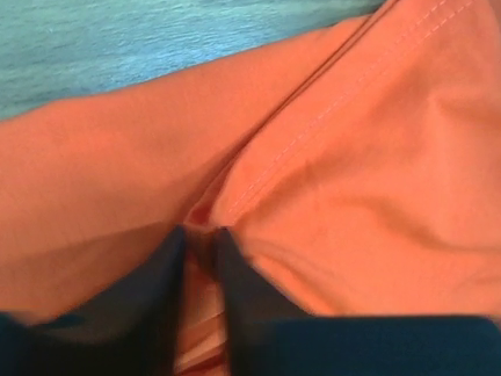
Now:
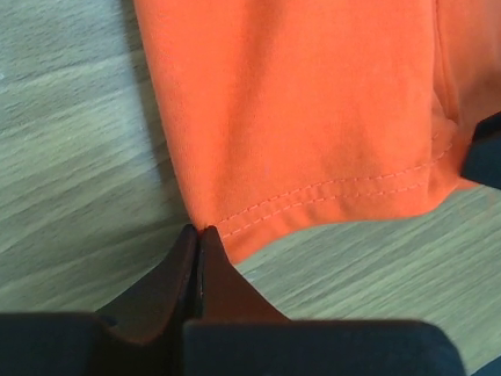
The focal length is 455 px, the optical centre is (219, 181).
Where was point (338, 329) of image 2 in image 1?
on the gripper
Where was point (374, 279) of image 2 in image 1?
out of view
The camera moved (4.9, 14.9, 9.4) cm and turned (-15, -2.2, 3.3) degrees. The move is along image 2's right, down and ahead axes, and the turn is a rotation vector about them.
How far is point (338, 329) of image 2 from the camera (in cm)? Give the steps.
In image 1: it moves with the camera, so can't triangulate
Estimated depth: about 3.3 cm
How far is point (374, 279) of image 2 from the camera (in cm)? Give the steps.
In image 1: out of view, so can't triangulate
Estimated depth: about 20.4 cm
